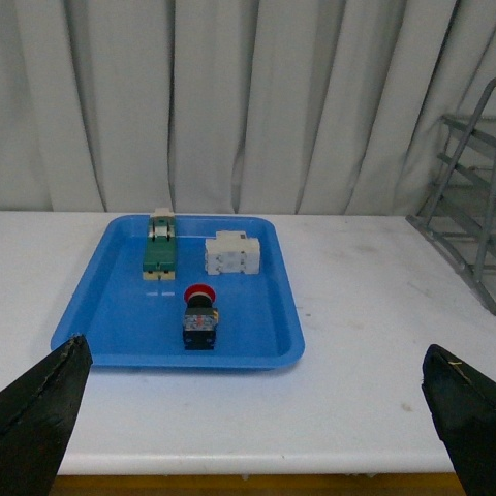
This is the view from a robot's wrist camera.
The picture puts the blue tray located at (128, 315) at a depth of fifty-two centimetres.
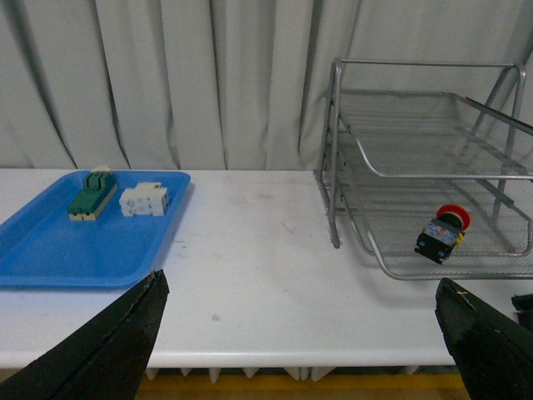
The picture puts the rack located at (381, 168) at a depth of forty-one centimetres.
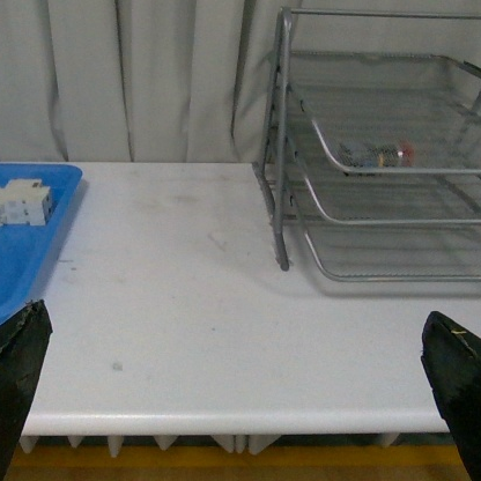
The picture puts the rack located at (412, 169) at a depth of forty-one centimetres.
